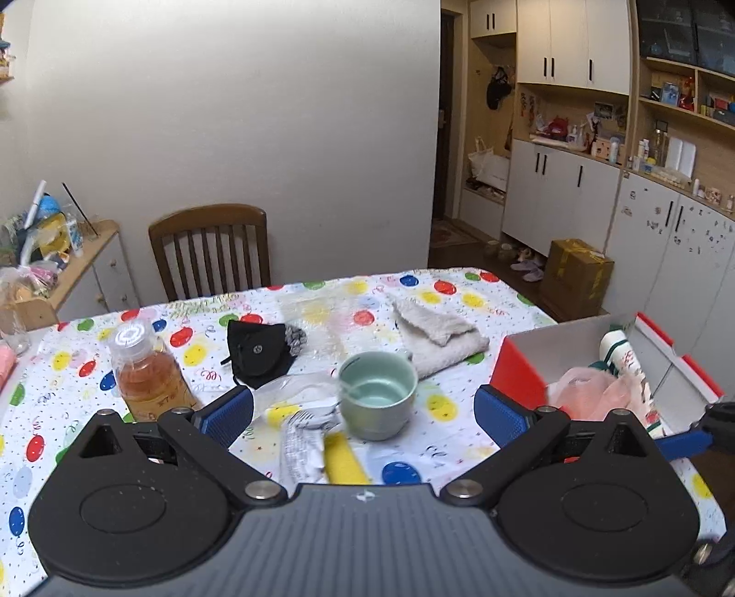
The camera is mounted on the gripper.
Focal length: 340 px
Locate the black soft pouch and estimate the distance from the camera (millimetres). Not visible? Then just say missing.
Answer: 257,352, 471 mm
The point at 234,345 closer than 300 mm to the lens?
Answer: no
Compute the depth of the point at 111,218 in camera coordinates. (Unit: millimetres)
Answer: 988 mm
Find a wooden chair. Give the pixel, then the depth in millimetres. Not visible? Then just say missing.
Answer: 212,248, 1197 mm
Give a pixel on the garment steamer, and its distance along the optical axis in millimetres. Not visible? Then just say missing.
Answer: missing
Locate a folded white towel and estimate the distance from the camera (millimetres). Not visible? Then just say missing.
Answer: 437,329, 520 mm
